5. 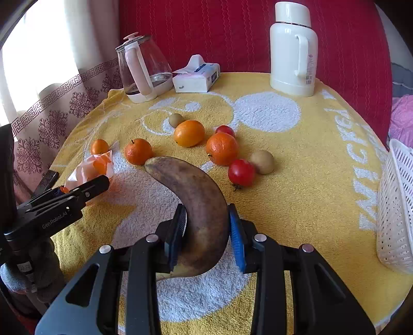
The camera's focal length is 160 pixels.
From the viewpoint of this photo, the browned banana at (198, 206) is 103 mm away.
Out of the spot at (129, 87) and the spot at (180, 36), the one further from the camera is the spot at (180, 36).
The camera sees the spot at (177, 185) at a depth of 113 mm.
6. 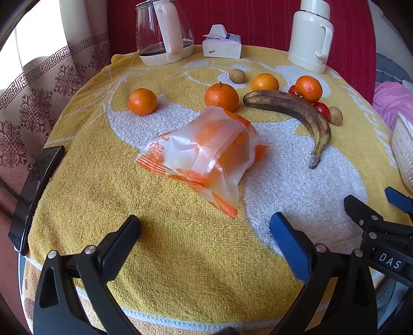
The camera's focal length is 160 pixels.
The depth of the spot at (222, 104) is 163 mm.
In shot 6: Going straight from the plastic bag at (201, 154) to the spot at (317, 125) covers 146 mm.
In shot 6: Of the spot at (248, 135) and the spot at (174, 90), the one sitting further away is the spot at (174, 90).
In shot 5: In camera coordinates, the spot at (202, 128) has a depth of 220 mm.
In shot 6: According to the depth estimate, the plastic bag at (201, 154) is 94 mm from the camera.
